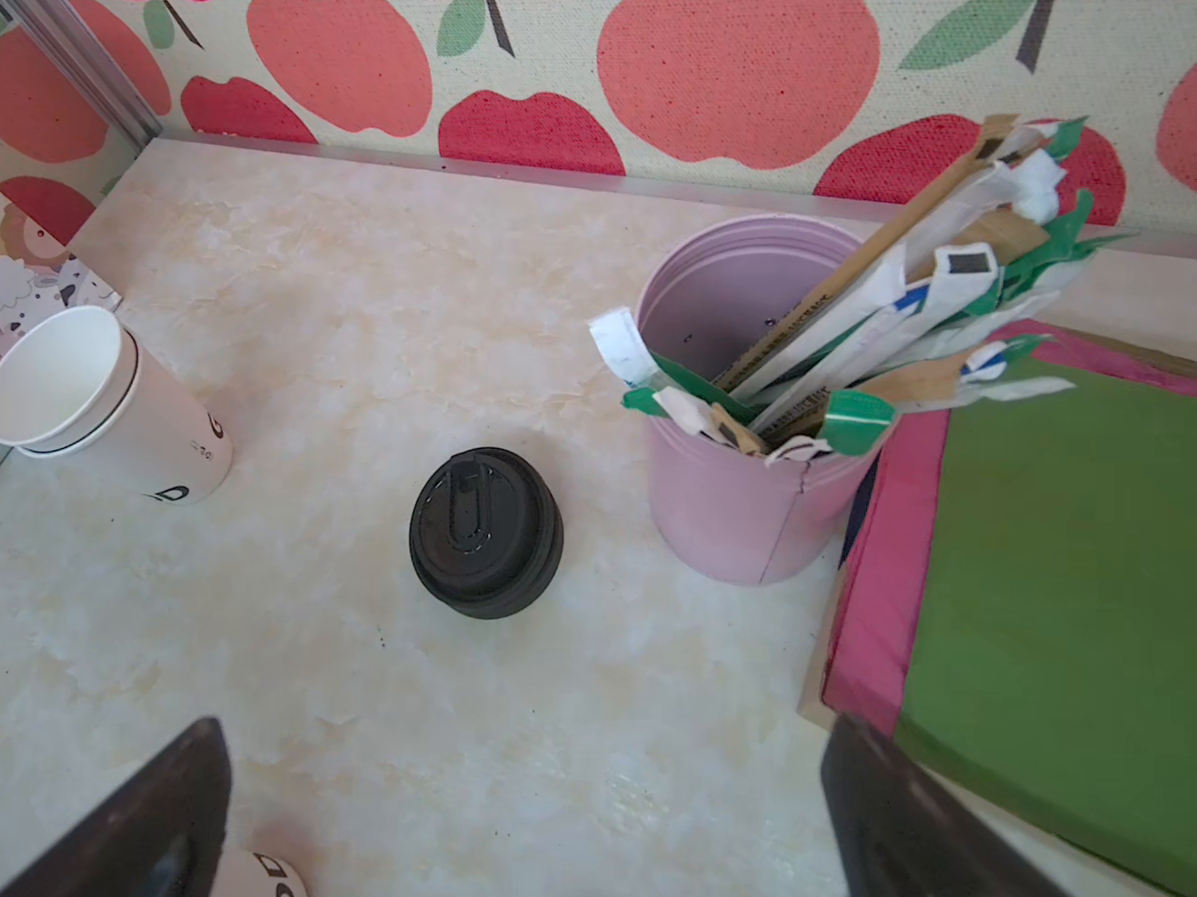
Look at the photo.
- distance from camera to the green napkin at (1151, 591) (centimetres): 26.4
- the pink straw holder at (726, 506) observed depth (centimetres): 25.5
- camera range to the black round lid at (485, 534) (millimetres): 345
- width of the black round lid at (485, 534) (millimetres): 91
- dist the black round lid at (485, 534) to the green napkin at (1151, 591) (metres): 0.303
